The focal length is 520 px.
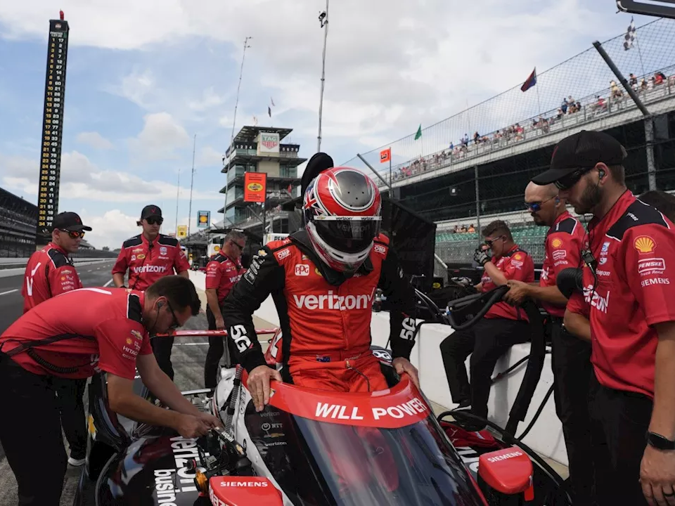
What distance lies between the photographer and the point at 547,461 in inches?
155

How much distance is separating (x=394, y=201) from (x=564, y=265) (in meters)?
2.25

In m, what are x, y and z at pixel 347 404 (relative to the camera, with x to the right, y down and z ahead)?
(0.04, 0.54, 1.85)

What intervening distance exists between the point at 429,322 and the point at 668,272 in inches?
175

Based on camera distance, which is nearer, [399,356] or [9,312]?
[399,356]

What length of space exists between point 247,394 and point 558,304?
234 cm

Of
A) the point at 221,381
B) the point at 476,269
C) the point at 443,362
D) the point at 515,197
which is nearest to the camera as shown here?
the point at 221,381

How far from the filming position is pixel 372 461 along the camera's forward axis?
1713 mm

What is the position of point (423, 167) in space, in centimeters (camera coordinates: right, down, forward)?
(413, -409, 2468)

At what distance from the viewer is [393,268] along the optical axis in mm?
2801

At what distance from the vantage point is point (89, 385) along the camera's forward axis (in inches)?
141

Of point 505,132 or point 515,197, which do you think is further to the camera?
point 505,132

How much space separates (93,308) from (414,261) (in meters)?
3.88

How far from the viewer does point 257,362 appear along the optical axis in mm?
2335

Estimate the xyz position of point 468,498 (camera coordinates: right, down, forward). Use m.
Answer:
(0.44, 0.82, 1.72)

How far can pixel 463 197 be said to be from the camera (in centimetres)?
2247

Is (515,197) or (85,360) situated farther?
(515,197)

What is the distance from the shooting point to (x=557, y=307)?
142 inches

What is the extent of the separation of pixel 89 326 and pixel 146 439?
0.63 meters

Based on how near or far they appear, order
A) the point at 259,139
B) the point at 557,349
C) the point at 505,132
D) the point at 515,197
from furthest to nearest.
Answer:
1. the point at 259,139
2. the point at 505,132
3. the point at 515,197
4. the point at 557,349

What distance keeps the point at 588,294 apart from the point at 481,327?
2.22 meters

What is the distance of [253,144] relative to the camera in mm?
76303

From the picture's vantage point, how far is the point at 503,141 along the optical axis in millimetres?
22805
